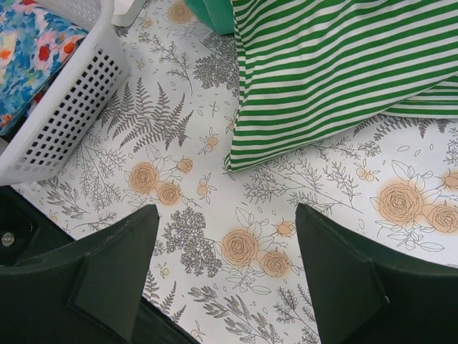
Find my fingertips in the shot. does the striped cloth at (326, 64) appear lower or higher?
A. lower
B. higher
B
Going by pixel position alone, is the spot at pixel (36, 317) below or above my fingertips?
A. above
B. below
B
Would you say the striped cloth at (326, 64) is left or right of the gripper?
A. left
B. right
B
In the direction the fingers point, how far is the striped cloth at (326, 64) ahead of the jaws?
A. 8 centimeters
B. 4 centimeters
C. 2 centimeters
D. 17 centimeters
D
